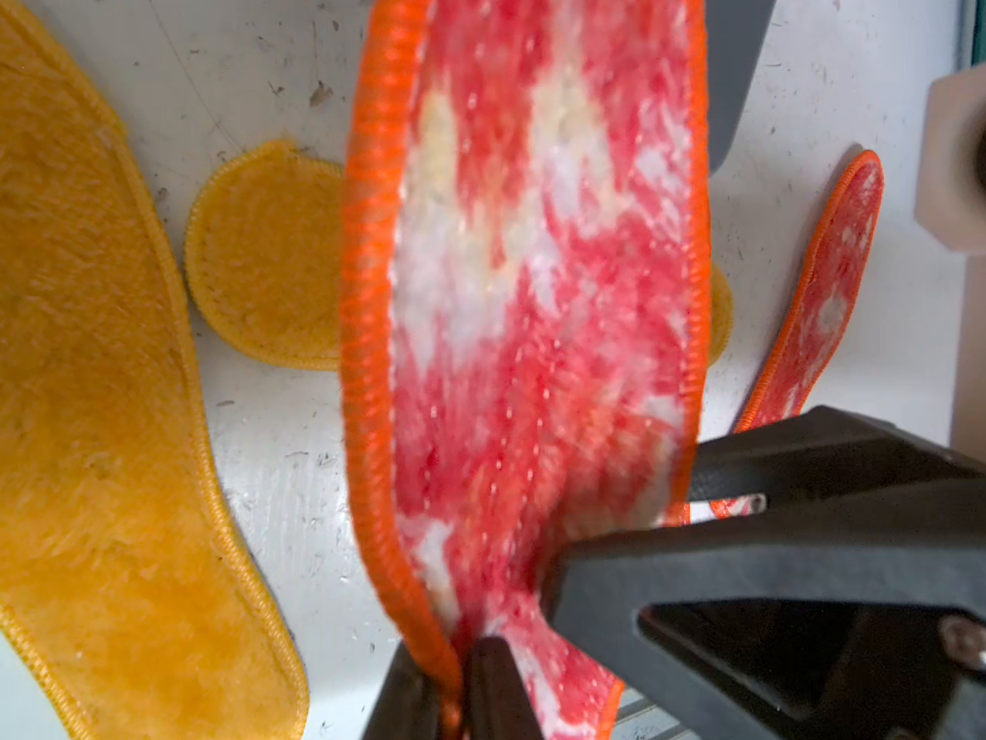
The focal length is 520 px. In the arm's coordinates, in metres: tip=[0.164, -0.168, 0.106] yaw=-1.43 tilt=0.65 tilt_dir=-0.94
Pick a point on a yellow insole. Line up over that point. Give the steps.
Yellow insole: at (267, 209)
Spot straight below the gripper: (293, 487)
Gap right in the image ≈ -0.004 m
Gap up in the image ≈ 0.083 m
Image right, in the arm's axes = (cos(yaw), sin(yaw)) = (cos(-1.43), sin(-1.43)) = (0.140, -0.990)
Image up, in the arm's axes = (-sin(yaw), cos(yaw)) = (0.990, 0.140)
Move = gap right × image right + gap up × image up = -0.004 × (0.140, -0.990) + 0.083 × (0.990, 0.140) = (0.082, 0.016) m
Goal = tip + move = (0.164, -0.168) + (0.082, 0.016) = (0.246, -0.152) m
Length of the move = √(0.082² + 0.016²) = 0.084 m
Already lined up (within 0.02 m)? 0.084 ≥ 0.02, so no
